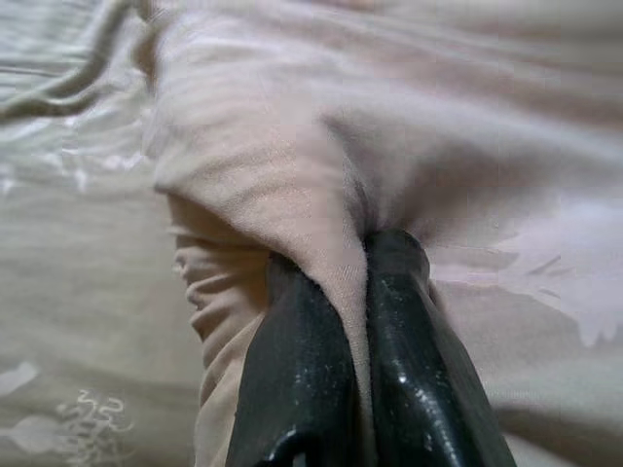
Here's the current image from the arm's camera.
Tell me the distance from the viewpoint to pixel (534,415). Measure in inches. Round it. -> Roughly 3 inches from the viewpoint.
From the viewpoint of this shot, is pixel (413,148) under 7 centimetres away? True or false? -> false
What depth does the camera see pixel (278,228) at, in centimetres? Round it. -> It's about 7 centimetres away.
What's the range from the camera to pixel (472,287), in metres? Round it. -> Close to 0.10 metres.
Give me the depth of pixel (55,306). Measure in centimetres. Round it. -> Its depth is about 28 centimetres.
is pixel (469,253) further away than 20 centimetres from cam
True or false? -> false
